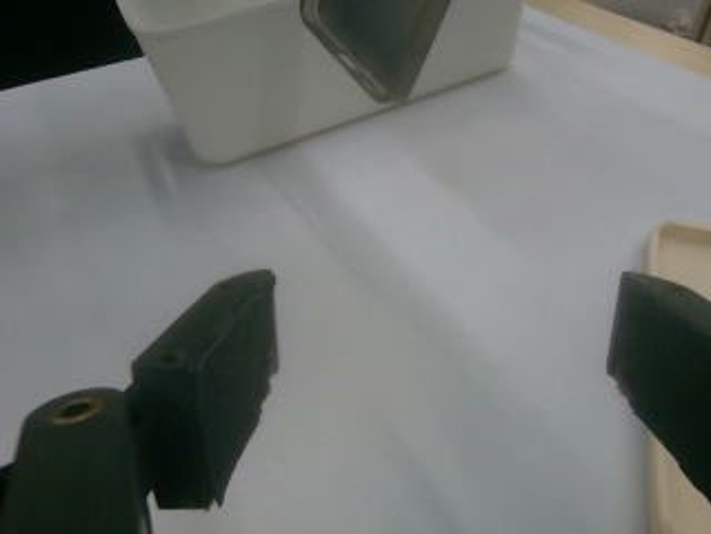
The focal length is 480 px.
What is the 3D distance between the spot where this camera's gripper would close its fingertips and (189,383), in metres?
0.061

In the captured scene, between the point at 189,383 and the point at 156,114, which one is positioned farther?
the point at 156,114

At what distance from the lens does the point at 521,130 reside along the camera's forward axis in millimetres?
327

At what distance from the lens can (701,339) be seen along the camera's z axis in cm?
7.1

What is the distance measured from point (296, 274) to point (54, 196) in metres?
0.188

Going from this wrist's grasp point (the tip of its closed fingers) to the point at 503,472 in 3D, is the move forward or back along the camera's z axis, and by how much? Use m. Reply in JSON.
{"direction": "forward", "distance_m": 0.066}

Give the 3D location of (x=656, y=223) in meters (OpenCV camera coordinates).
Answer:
(0.167, -0.024, 0.252)

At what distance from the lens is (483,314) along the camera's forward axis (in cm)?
22.7

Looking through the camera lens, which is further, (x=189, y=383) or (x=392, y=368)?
(x=392, y=368)

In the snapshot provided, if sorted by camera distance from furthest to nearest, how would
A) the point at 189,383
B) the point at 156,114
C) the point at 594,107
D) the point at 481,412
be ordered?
the point at 156,114 → the point at 594,107 → the point at 481,412 → the point at 189,383

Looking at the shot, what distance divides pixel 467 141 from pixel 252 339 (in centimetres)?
27.7

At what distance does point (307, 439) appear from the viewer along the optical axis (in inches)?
7.80

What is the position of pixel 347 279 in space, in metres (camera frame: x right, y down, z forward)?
(-0.003, 0.006, 0.254)

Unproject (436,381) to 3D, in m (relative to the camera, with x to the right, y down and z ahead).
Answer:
(0.036, 0.050, 0.207)

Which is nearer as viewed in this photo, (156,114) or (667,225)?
(667,225)

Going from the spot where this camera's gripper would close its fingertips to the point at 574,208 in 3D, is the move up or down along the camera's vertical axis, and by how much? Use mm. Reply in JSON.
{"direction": "up", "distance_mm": 41}

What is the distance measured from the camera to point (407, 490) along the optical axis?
179mm

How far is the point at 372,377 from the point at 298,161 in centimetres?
17.4

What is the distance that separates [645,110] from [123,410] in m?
0.379

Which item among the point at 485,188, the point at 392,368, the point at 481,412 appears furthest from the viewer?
the point at 485,188

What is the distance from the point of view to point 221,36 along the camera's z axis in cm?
28.0

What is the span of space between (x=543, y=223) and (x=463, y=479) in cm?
15.0

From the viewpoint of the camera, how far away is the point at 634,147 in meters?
0.300

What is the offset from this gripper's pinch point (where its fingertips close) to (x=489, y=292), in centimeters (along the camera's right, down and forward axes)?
(4.8, 0.6, 12.5)

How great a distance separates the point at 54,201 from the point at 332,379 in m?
0.237

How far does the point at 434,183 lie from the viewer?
0.300m

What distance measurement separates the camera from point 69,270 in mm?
285
